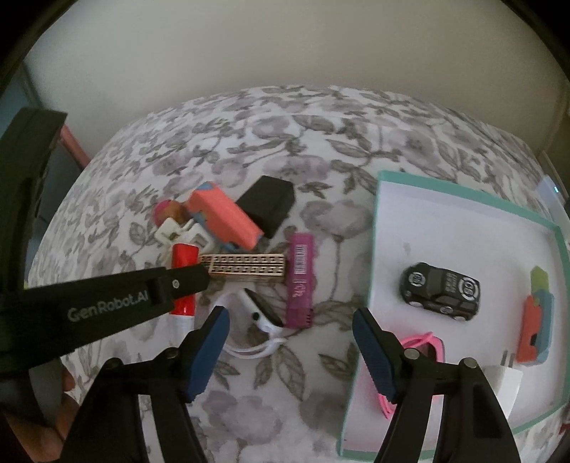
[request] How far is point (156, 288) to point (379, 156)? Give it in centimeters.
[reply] 25.9 centimeters
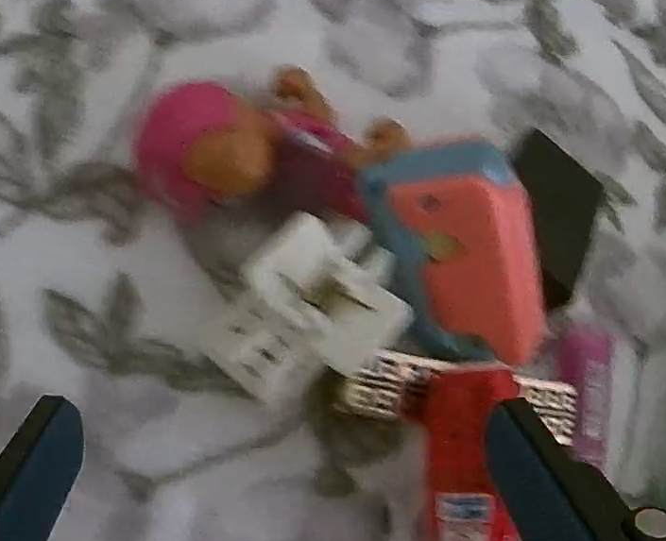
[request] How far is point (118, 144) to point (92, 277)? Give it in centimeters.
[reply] 4.5 centimeters
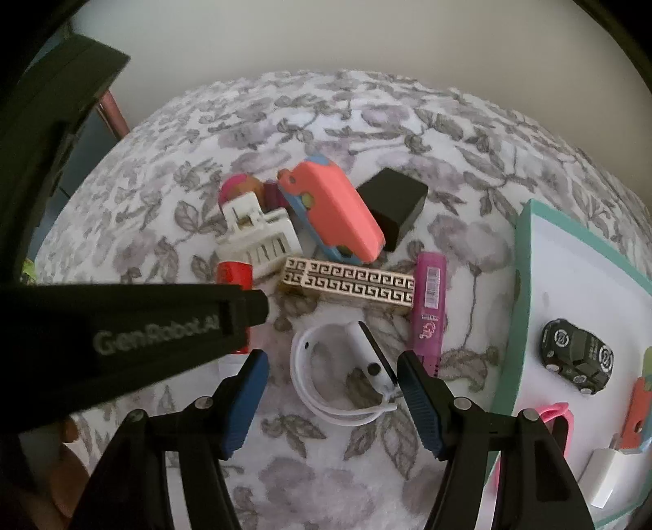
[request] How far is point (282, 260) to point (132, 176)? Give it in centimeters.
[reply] 36.1 centimeters
